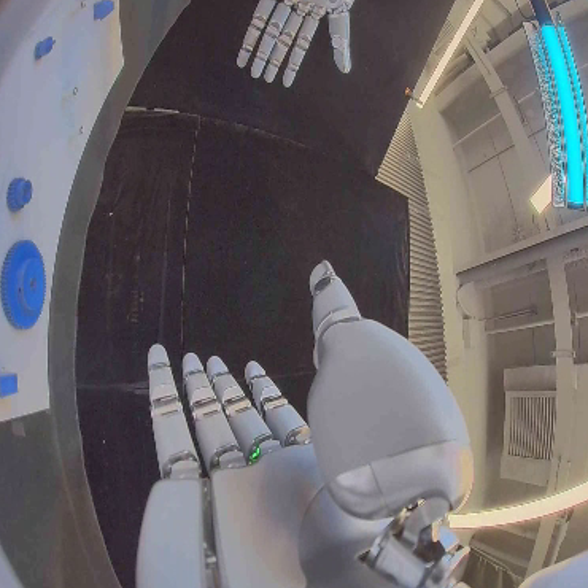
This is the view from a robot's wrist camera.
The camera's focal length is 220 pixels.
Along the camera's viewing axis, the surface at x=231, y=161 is 79.2 cm out.
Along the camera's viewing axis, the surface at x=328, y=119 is 87.6 cm out.
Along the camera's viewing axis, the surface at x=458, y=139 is 199.8 cm out.
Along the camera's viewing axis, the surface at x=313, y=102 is 81.7 cm out.
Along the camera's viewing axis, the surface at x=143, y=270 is 66.6 cm out.
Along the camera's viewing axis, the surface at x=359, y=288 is 95.1 cm out.
